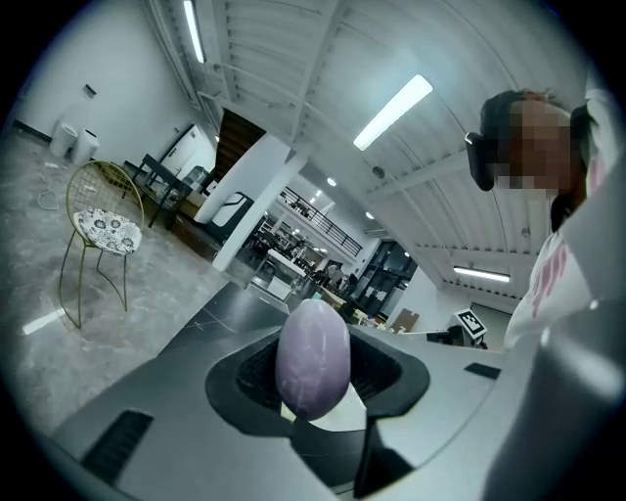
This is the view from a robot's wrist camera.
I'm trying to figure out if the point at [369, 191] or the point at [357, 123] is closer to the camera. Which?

The point at [357, 123]

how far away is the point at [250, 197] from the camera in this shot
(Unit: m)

About 2.85 m

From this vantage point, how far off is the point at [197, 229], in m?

About 2.12 m

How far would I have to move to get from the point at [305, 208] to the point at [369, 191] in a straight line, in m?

About 2.87 m

